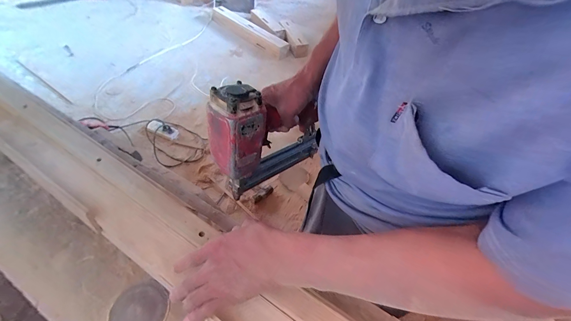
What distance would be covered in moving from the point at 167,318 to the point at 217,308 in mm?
185

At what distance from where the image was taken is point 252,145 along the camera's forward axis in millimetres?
465

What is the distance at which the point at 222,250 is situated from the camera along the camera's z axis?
0.361 metres

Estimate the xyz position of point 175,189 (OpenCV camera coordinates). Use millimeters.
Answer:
(-251, 66, 642)

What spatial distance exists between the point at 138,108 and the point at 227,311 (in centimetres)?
172.4

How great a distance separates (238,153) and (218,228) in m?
0.152

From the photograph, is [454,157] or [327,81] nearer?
[454,157]

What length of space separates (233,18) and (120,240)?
2.643m

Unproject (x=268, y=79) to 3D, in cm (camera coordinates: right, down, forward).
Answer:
(-14.0, -65.5, 227.0)

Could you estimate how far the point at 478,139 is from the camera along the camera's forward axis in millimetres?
172

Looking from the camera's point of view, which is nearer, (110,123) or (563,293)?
(563,293)

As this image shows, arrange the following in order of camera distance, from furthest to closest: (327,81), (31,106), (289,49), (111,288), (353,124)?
(289,49), (31,106), (111,288), (327,81), (353,124)

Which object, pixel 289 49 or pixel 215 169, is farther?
pixel 289 49

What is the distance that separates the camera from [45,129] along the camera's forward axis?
0.599m

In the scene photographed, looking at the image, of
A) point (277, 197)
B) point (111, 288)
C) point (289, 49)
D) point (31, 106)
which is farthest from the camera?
point (289, 49)

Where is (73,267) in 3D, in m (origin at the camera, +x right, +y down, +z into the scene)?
(-0.380, 0.191, 0.502)

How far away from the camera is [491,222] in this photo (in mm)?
216

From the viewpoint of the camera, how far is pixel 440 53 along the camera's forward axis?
0.179 m

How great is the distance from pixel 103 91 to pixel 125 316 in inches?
69.40

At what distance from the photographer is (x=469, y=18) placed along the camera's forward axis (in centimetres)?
15.7

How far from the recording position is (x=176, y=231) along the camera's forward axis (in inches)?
18.06

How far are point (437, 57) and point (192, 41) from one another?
2.476 m

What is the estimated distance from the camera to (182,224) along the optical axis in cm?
47.2
